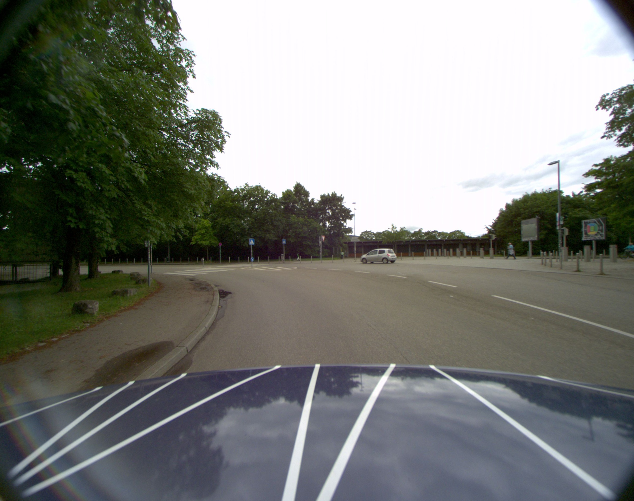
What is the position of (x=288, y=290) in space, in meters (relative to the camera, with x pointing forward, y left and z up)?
(9.79, 1.33, -1.66)

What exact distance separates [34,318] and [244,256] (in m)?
39.5

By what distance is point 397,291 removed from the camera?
823 centimetres

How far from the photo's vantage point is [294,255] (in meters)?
44.3

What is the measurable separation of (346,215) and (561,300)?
122ft

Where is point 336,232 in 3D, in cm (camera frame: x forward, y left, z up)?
(4227, -355, 388)

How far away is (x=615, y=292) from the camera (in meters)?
6.75

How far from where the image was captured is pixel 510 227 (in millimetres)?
38544

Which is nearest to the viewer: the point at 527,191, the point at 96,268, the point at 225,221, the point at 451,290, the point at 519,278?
the point at 451,290

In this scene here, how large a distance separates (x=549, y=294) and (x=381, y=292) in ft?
16.0

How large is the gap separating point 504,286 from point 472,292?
1.81 meters

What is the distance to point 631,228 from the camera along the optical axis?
94.8 ft

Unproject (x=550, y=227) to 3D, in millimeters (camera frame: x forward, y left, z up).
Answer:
(34273, -35693, 3951)

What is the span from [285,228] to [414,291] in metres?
31.5

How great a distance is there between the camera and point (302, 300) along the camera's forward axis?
7.80 m

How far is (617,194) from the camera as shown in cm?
2040

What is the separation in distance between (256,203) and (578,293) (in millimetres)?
35148

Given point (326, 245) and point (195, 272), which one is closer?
point (195, 272)

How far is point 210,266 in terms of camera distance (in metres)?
27.0

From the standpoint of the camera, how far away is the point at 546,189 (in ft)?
121

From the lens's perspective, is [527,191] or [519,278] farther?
[527,191]

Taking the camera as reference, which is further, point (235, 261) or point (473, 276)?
point (235, 261)

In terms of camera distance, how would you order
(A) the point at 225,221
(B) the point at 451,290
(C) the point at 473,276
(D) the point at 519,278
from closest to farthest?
1. (B) the point at 451,290
2. (D) the point at 519,278
3. (C) the point at 473,276
4. (A) the point at 225,221
